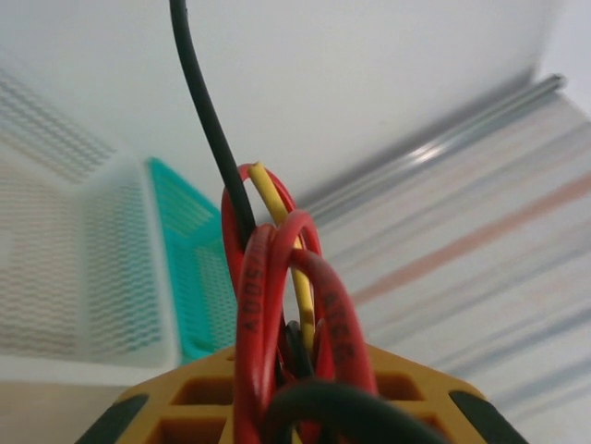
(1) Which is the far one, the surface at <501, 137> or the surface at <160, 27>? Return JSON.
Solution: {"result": "surface at <501, 137>"}
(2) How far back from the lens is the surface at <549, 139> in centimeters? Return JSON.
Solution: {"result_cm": 83.5}
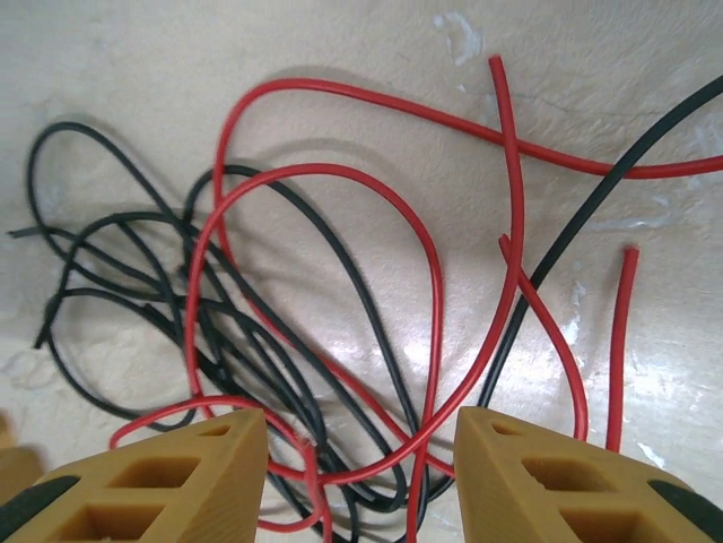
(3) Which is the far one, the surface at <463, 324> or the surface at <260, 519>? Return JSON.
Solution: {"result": "surface at <260, 519>"}
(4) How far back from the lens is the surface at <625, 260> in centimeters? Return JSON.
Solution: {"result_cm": 11.9}
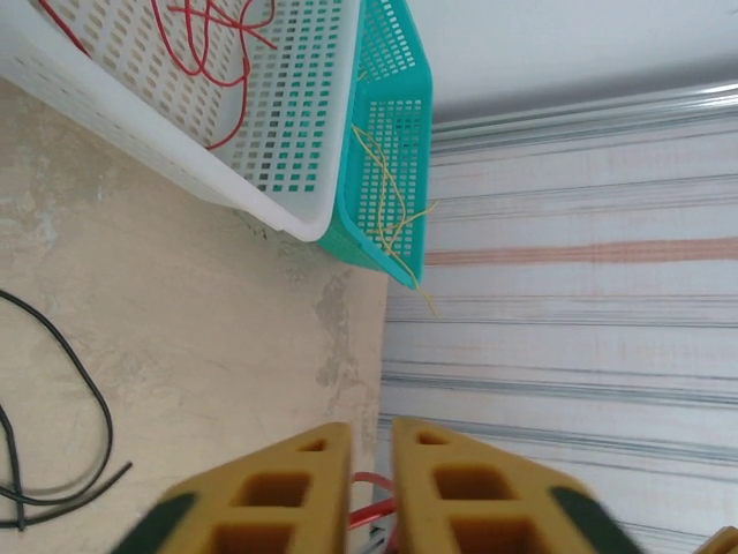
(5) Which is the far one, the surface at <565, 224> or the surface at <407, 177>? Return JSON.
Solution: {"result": "surface at <565, 224>"}
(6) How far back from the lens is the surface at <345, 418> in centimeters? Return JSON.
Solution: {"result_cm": 62.6}
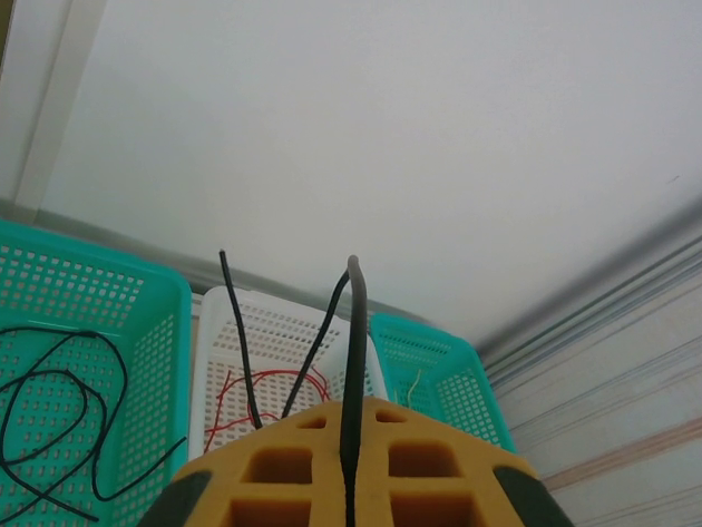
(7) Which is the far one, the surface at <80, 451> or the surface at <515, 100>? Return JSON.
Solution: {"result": "surface at <515, 100>"}
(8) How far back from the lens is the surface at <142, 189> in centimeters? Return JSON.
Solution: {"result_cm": 55.3}
